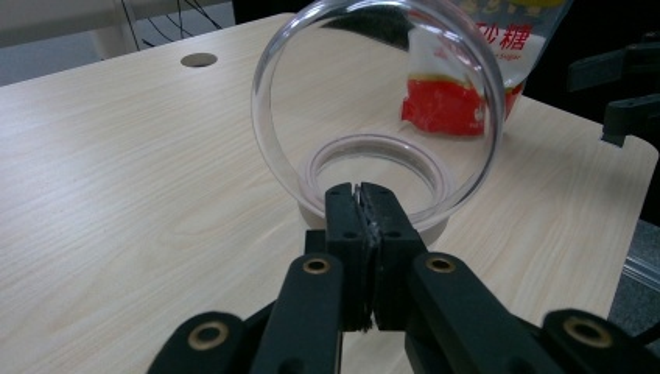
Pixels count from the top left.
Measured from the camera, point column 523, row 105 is 42 cm away.
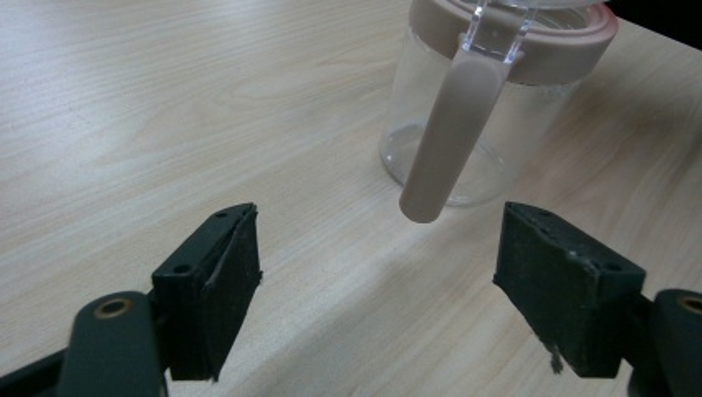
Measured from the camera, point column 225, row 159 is 19 cm away.
